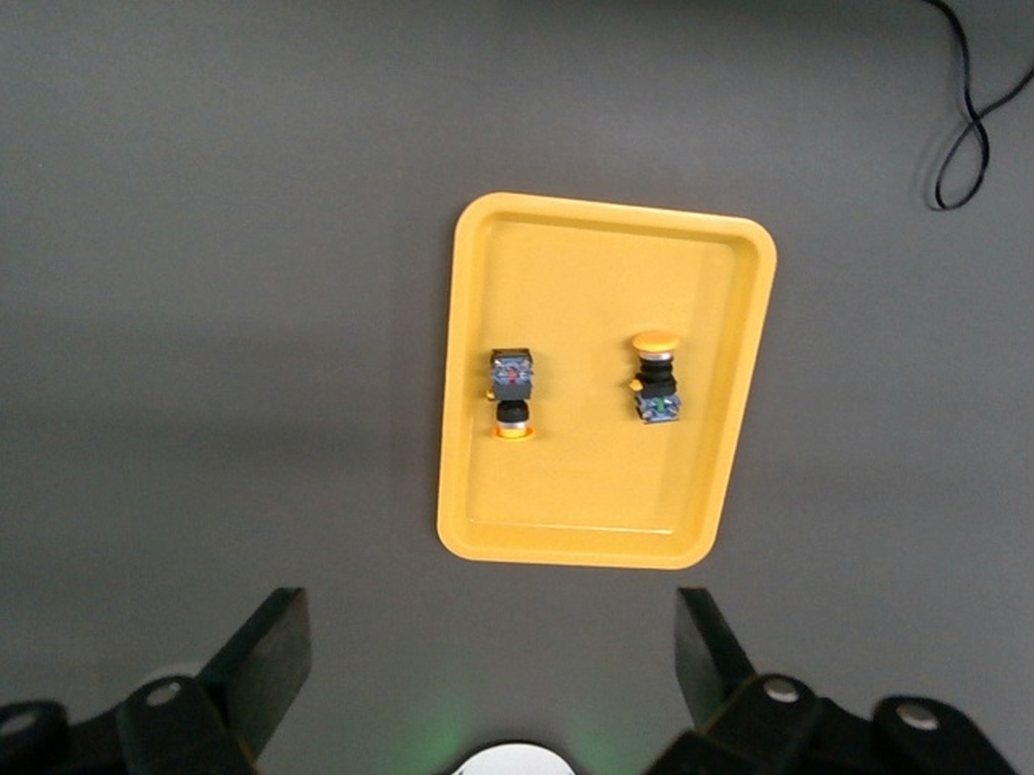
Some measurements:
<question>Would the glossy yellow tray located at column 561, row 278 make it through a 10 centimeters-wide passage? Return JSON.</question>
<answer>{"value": false}</answer>
